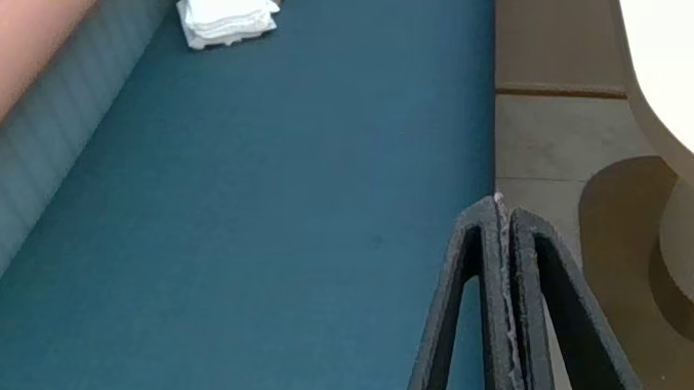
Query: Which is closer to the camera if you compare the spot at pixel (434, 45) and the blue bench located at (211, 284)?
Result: The blue bench located at (211, 284)
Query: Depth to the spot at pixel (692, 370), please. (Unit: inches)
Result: Roughly 40.6in
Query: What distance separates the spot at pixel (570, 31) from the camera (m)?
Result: Roughly 1.554m
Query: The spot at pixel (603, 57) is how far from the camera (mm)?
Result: Roughly 1571mm
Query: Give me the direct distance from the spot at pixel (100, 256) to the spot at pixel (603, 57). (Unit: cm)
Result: Roughly 126.8cm
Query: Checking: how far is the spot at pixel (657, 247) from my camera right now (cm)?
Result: Roughly 116.2cm
